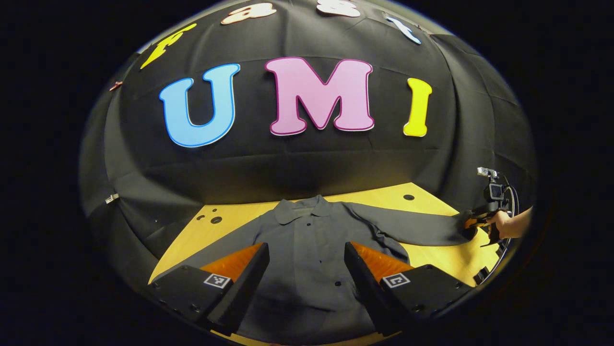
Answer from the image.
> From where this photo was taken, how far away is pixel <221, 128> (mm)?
427 millimeters or so.
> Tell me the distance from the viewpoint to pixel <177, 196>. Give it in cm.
About 53.7 centimeters from the camera.
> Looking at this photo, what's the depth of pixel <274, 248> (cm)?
Looks like 38.3 centimeters.
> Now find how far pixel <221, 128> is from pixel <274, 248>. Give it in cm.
About 45.2 centimeters.
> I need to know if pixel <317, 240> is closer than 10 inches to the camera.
no
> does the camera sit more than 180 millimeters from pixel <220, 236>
yes
